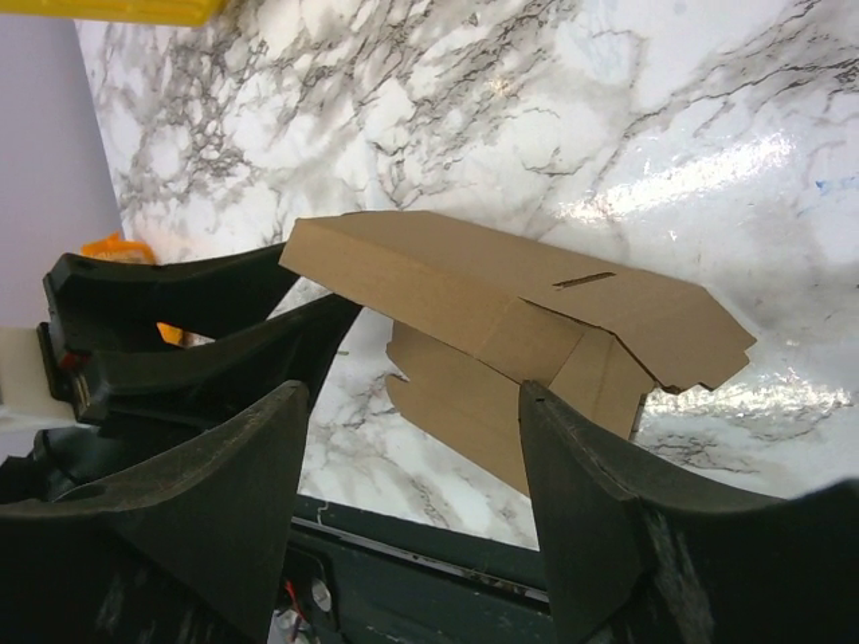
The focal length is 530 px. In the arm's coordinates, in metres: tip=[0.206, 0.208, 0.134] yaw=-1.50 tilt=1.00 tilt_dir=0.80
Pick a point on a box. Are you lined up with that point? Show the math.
Box: pixel (497, 309)
Going straight down, the gripper lands at: (615, 330)
Gap right in the image: about 0.004 m
Gap up in the image: about 0.021 m
Image right, in the arm's axes = (cos(yaw), sin(yaw)) = (cos(-1.50), sin(-1.50)) = (0.071, -0.997)
Image up, in the arm's axes = (-sin(yaw), cos(yaw)) = (0.997, 0.071)
Move = gap right * image right + gap up * image up = 0.004 * (0.071, -0.997) + 0.021 * (0.997, 0.071) = (0.021, -0.002) m
Target = tip + move = (0.206, 0.208) + (0.021, -0.002) = (0.227, 0.206) m
Distance to move = sqrt(0.021^2 + (-0.002)^2) = 0.021 m
Lined up (within 0.02 m)? 0.021 >= 0.02, so no
